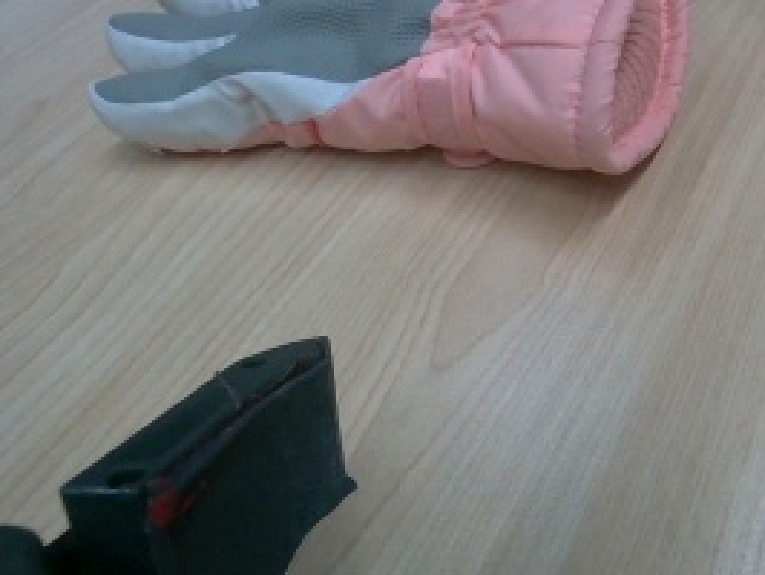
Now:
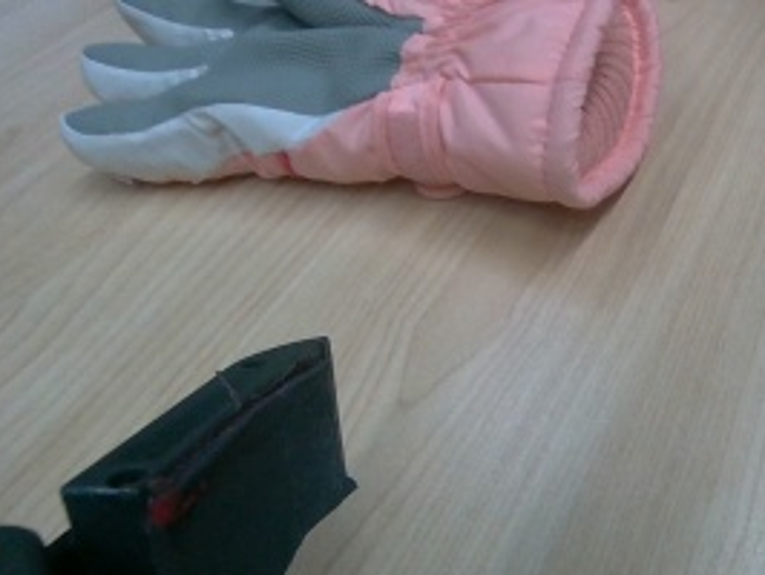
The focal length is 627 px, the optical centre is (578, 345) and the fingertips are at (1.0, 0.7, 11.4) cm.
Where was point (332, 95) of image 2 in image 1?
[362, 62]
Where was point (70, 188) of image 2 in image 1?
[100, 157]
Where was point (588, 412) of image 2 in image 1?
[621, 374]
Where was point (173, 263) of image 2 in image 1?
[204, 230]
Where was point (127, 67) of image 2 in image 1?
[154, 37]
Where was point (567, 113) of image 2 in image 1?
[601, 77]
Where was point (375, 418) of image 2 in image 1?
[408, 380]
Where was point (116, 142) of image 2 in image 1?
[145, 111]
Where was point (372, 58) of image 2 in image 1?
[401, 25]
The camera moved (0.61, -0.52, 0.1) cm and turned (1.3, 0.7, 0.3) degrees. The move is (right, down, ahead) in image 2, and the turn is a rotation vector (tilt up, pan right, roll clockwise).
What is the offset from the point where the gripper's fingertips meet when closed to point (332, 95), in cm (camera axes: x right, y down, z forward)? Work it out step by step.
Match in image 1: (362, 62)
Lens distortion: small
Without the rotation = (362, 62) rotated by (-1.3, -0.7, -0.3) degrees = (354, 79)
Shift in x = 354 - 332 = 22 px
Pixels from centre = 354 - 578 = -224 px
Depth = (focal length * move right - pixels from centre * move ahead) / shift = (627 * 0.61 - (-224) * 0.1) / 22 = (382.47 - (-22.4)) / 22 = 404.87 / 22 = 18.4 cm
Right of the camera = (x - centre x) * depth / focal length = (332 - 578) * 18.4 / 627 = -7.2 cm
Down from the camera = (y - centre y) * depth / focal length = (95 - 345) * 18.4 / 627 = -7.3 cm
Offset = (right, down, depth) - fingertips = (-7.2, -7.3, 18.4) - (1.0, 0.7, 11.4) = (-8.2, -8.0, 7.0) cm
Between the fingers? no
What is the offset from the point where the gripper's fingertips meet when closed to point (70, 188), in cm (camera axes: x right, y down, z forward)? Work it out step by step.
Match in image 1: (100, 157)
Lens distortion: small
Without the rotation = (100, 157) rotated by (-1.3, -0.7, -0.3) degrees = (90, 173)
Shift in x = 90 - 70 = 20 px
Pixels from centre = 90 - 578 = -488 px
Depth = (focal length * move right - pixels from centre * move ahead) / shift = (627 * 0.61 - (-488) * 0.1) / 20 = (382.47 - (-48.8)) / 20 = 431.27 / 20 = 21.6 cm
Right of the camera ~ -17.7 cm
Down from the camera ~ -5.5 cm
Offset = (right, down, depth) - fingertips = (-17.7, -5.5, 21.6) - (1.0, 0.7, 11.4) = (-18.7, -6.2, 10.2) cm
Between the fingers? no
